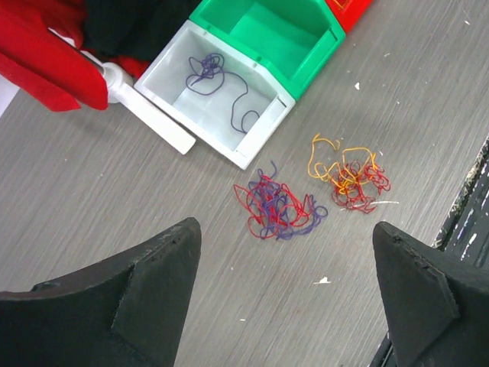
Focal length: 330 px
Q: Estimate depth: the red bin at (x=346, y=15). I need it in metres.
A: Around 0.459 m.
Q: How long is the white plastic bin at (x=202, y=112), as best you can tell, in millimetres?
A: around 185 mm
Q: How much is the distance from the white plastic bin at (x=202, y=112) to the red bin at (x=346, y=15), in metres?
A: My estimate is 0.252 m.
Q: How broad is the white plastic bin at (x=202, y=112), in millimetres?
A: The white plastic bin at (x=202, y=112): about 118 mm.
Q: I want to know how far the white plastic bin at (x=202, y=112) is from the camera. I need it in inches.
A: It's about 19.9 in away.
